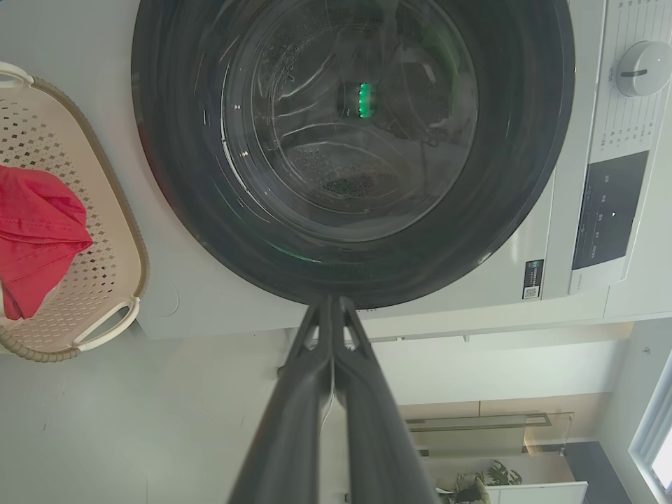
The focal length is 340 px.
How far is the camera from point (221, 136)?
1.439 ft

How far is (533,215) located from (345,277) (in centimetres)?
27.0

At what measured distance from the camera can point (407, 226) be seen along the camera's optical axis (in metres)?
0.476

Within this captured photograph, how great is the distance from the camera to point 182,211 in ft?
1.506

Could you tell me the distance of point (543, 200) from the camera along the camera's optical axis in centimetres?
46.3

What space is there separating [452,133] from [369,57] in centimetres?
14.1

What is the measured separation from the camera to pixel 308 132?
18.74 inches

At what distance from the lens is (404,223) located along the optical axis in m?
0.478

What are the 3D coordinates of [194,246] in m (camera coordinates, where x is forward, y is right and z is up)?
(0.539, -0.226, 0.010)

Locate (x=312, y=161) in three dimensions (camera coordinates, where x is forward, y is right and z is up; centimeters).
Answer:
(48.9, -3.3, 12.9)

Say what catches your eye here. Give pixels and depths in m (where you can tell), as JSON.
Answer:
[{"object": "dial", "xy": [643, 67]}, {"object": "door", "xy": [353, 141], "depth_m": 0.477}]

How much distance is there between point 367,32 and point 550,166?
0.876 ft

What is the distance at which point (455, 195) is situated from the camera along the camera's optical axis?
442mm

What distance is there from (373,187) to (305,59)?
185mm

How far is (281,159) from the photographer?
485mm
